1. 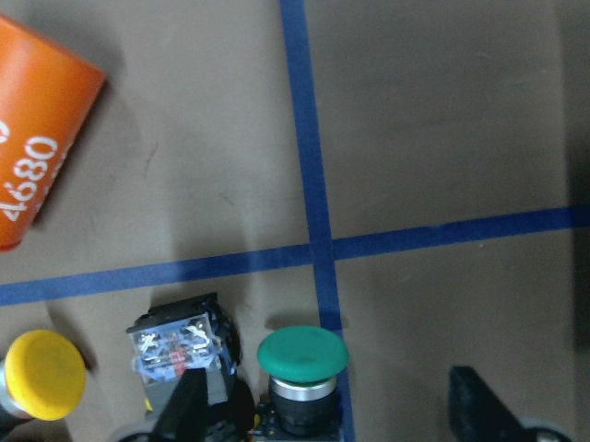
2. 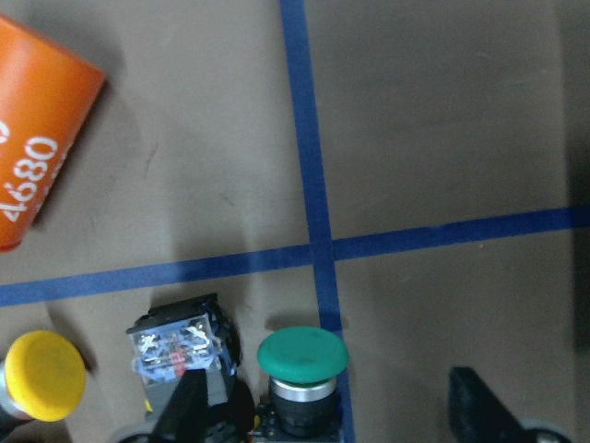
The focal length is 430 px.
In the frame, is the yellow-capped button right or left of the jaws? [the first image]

left

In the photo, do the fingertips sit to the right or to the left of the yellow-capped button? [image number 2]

right

